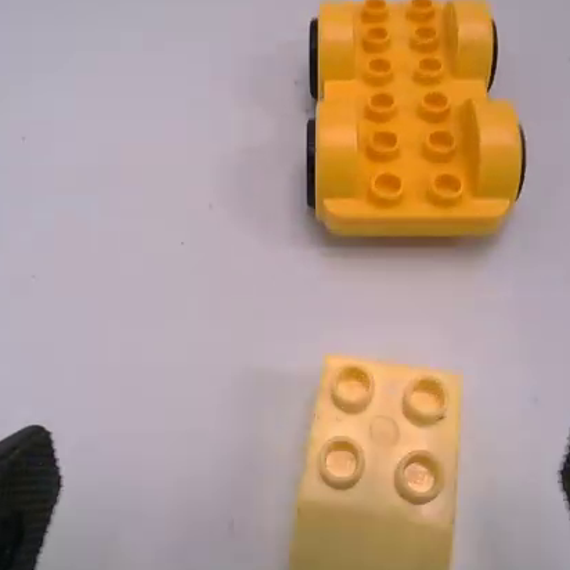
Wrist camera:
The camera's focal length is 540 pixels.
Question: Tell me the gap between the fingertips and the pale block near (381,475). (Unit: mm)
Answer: 15 mm

